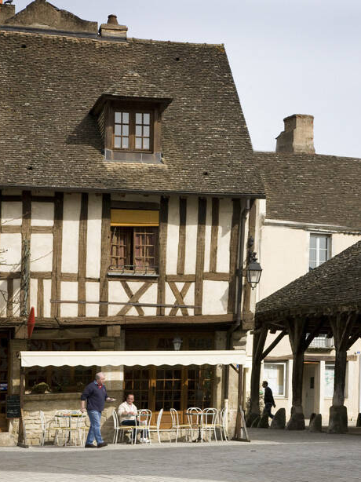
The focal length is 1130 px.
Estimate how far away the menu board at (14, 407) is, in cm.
1826.6
